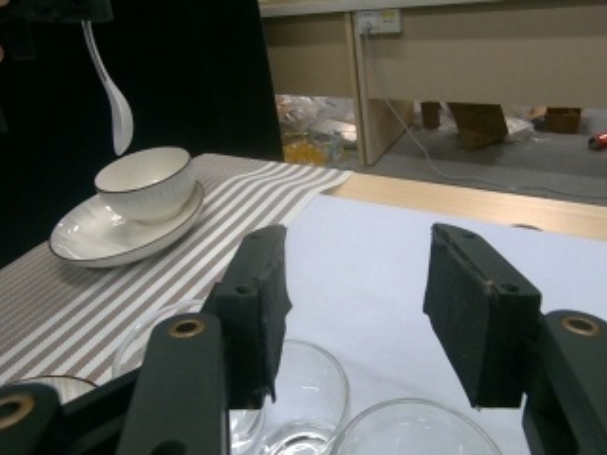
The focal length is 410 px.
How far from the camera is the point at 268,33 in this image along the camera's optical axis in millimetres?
1879

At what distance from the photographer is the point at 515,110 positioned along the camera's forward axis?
2065mm

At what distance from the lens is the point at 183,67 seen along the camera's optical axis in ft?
4.13

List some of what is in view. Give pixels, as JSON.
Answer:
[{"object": "bowl", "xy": [147, 179]}, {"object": "hanging spoon", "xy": [116, 105]}]

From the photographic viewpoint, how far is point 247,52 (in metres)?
1.46

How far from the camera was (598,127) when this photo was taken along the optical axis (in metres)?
1.93

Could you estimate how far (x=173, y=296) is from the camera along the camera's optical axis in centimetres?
41.0

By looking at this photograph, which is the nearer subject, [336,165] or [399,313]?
[399,313]

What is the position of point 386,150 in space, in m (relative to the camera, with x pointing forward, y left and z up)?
(2.118, -0.427, 0.397)

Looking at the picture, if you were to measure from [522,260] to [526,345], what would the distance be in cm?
33.6

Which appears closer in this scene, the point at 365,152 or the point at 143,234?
the point at 143,234

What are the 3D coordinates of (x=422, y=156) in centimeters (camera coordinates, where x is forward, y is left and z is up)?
(200.3, -58.2, 34.9)

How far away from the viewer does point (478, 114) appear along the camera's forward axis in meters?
1.88

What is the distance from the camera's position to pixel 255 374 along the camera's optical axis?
0.08 metres

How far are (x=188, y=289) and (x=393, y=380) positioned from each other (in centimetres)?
22.2

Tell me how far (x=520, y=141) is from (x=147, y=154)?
1.91 metres

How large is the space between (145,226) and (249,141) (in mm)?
1110

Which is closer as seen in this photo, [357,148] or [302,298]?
[302,298]
